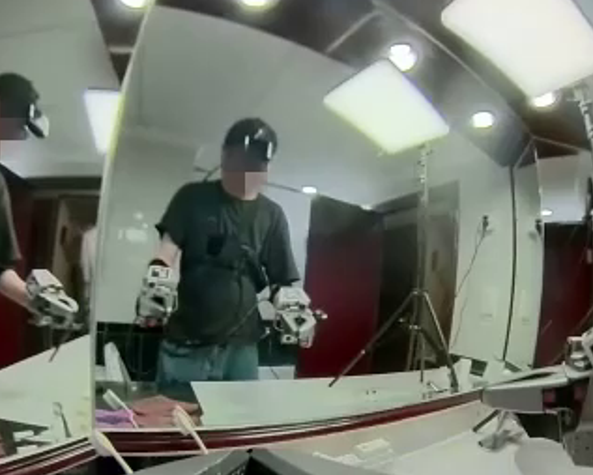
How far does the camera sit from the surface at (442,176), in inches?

About 76.4 inches from the camera.

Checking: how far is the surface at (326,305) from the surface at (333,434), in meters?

I'd say 1.574 meters.

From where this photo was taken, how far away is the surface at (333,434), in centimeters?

Around 43.3 centimeters.

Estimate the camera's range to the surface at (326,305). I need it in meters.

The depth is 1.995 meters.

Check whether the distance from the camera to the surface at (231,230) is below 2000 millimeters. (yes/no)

yes

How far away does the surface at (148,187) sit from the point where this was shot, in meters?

1.685 meters, roughly.

